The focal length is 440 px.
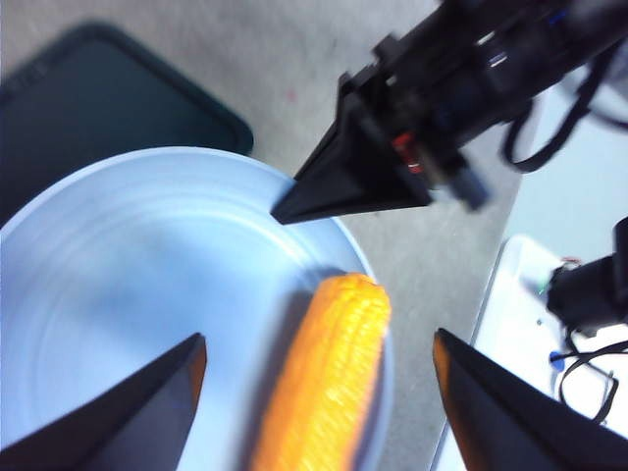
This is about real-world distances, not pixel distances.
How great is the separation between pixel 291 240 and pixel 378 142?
0.08 m

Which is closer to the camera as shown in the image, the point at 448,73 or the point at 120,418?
the point at 120,418

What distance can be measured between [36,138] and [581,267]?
0.47 m

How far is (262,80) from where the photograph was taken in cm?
41.9

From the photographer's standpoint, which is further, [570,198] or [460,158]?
[570,198]

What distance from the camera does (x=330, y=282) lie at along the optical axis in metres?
0.24

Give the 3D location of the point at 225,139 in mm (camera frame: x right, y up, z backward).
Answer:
(-81, 81, -375)

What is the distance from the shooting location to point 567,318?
429 millimetres

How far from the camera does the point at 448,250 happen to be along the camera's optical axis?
0.43 meters

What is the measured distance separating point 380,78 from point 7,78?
279 millimetres

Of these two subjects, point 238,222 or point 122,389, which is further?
point 238,222

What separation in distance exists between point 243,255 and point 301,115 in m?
0.21

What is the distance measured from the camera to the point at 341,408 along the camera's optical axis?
0.22 metres

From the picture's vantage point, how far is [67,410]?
19.7cm

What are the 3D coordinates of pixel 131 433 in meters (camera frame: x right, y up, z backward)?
(-0.035, -0.037, -0.083)

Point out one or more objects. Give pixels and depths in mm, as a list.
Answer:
- corn [329,384]: 218 mm
- plate [148,266]: 231 mm

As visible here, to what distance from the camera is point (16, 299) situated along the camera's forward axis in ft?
0.63

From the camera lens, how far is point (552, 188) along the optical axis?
1.697ft
